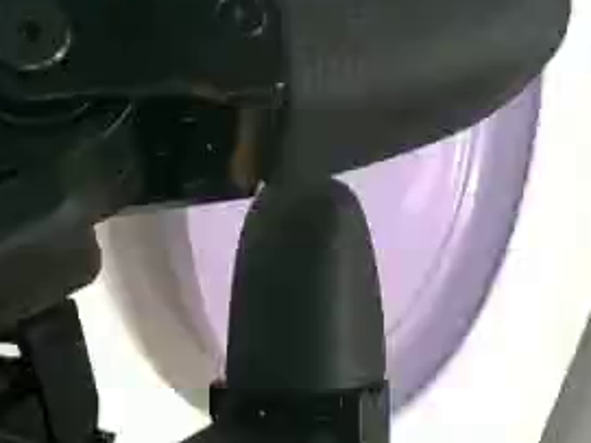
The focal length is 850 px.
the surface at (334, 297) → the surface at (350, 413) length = 1.7 cm.
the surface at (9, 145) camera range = 6.5 cm.
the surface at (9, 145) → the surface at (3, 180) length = 0.3 cm.
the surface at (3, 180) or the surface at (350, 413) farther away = The surface at (350, 413).
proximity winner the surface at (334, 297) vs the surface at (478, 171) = The surface at (334, 297).
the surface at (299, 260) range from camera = 12.4 cm.
